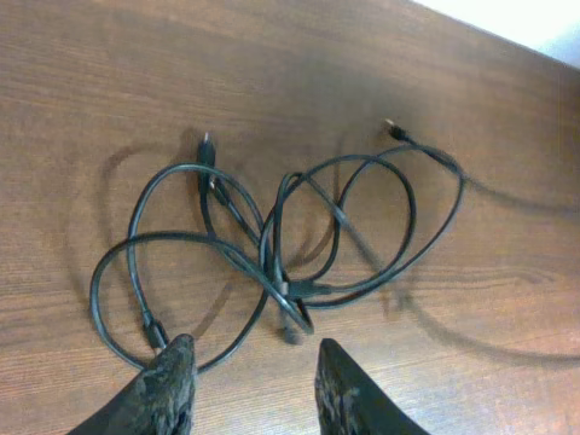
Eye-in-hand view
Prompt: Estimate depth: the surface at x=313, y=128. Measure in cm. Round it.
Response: 42 cm, roughly.

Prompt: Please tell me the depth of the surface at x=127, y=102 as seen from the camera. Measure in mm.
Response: The camera is 318 mm from the surface at x=127, y=102.

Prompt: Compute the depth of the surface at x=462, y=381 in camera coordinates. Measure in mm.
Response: Maybe 455 mm.

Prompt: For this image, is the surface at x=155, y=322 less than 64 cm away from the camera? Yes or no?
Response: yes

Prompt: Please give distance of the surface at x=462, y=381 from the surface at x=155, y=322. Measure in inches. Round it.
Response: ~14 in

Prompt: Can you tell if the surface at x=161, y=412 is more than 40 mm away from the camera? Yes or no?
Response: yes

